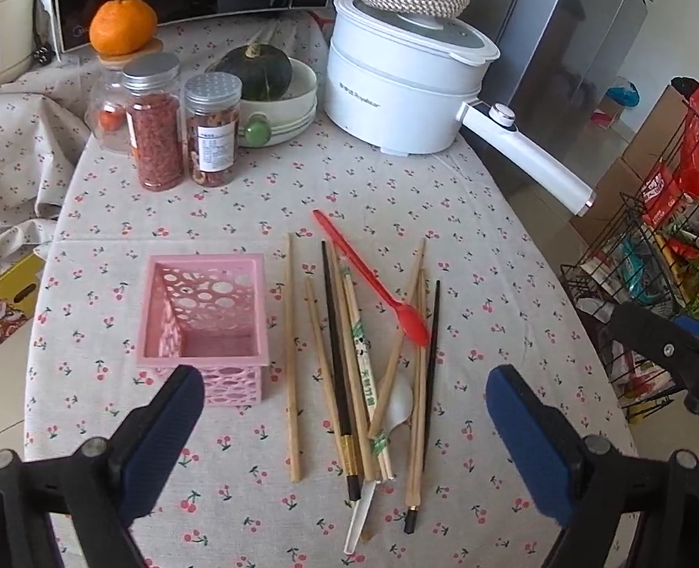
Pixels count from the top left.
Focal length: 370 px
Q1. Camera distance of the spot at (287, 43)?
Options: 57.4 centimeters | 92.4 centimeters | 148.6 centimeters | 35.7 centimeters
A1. 57.4 centimeters

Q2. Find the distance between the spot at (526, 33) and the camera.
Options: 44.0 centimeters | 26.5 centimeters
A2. 44.0 centimeters

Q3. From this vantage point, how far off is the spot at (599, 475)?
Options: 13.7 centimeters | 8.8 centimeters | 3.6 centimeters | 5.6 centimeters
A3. 5.6 centimeters

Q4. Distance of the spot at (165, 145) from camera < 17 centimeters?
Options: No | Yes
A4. No

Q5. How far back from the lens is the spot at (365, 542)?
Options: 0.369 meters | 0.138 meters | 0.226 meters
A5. 0.226 meters

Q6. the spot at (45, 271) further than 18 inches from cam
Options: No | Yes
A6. No

